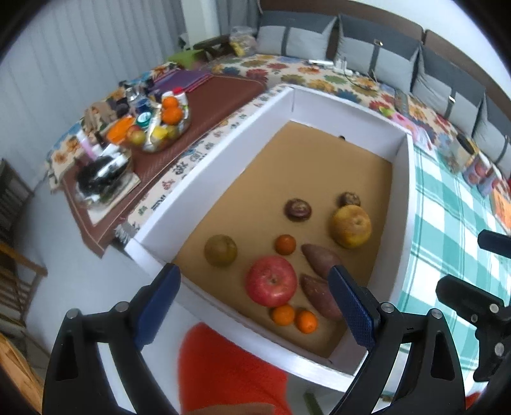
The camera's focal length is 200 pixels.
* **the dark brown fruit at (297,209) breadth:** 45 mm
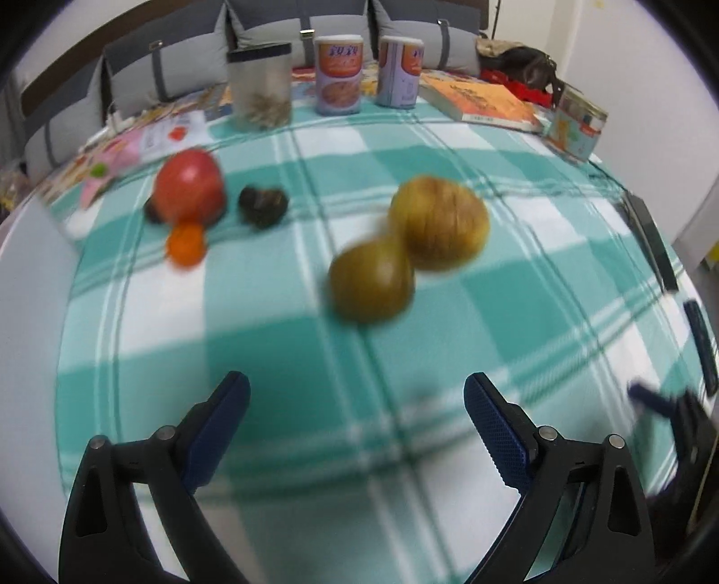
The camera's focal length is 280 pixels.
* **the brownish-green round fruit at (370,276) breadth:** 44 mm
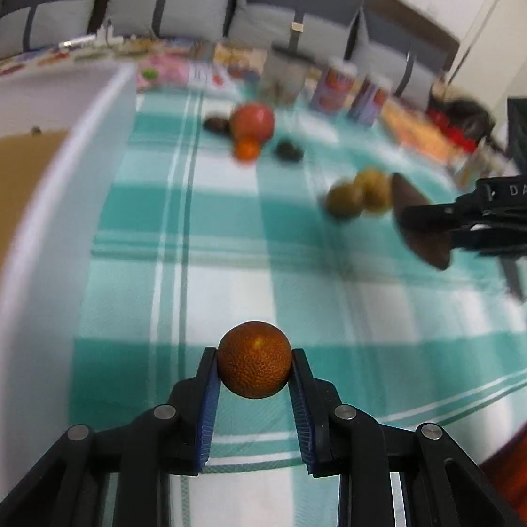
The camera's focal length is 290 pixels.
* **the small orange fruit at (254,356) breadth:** 28 mm
